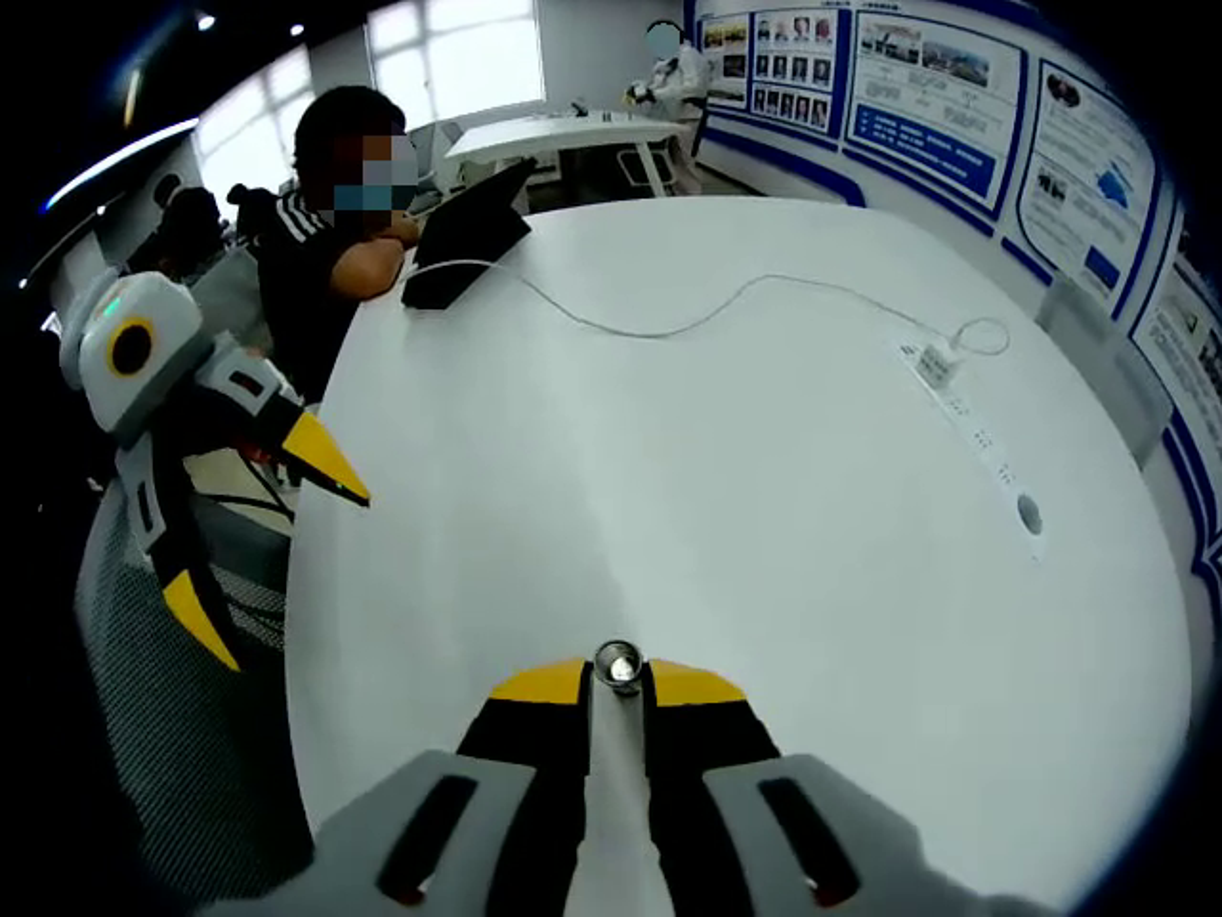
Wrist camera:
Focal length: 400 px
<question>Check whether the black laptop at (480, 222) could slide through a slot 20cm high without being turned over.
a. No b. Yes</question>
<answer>b</answer>
